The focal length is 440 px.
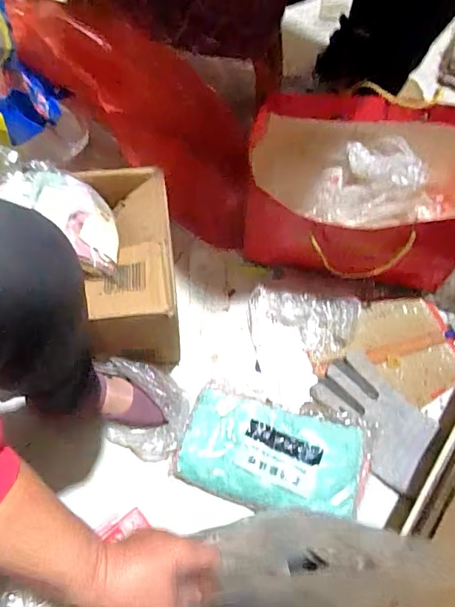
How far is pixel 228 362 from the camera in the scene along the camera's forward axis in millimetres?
707

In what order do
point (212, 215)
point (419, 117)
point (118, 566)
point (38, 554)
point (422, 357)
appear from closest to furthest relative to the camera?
point (38, 554) → point (118, 566) → point (419, 117) → point (422, 357) → point (212, 215)

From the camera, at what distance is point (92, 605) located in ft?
0.92

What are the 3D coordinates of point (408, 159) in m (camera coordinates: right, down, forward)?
(0.247, -0.198, 0.651)

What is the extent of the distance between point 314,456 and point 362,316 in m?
0.24

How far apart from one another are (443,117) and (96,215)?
0.48m

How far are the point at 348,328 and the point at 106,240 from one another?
395 millimetres

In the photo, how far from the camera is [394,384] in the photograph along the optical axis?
27.46 inches

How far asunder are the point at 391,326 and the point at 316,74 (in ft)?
1.83

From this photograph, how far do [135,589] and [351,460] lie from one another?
0.39 m

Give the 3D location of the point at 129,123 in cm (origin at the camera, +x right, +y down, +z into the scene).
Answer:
(-15.7, -28.1, 68.9)

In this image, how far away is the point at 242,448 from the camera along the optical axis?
607 millimetres

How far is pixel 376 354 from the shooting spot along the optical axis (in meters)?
0.72

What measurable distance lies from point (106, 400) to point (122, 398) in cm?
2.3

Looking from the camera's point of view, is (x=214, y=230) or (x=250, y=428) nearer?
(x=250, y=428)

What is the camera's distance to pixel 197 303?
2.430 feet

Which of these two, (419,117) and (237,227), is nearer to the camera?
(419,117)

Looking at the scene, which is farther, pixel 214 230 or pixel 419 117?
pixel 214 230

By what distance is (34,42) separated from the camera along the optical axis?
60.0 cm

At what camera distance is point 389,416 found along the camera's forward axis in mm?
667

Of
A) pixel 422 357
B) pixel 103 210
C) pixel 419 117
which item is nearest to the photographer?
pixel 103 210

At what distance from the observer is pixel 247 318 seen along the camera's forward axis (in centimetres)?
72.9

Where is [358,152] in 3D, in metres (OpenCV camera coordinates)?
(0.193, -0.225, 0.698)
